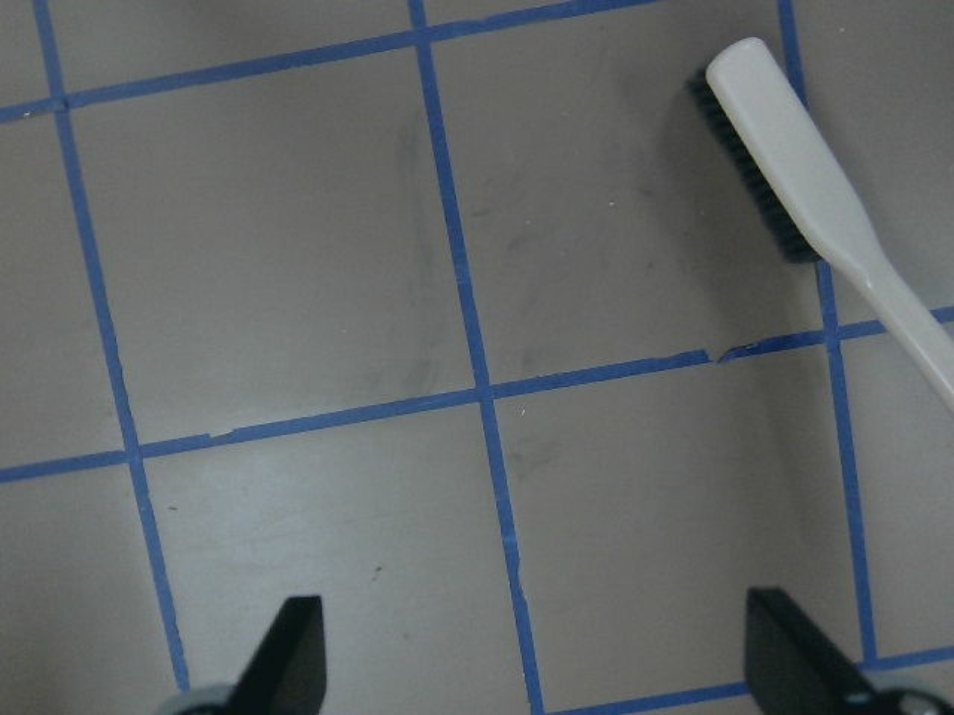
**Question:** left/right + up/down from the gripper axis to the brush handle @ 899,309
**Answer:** Right: 23 cm / up: 6 cm

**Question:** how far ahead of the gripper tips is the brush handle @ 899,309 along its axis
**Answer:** 24 cm

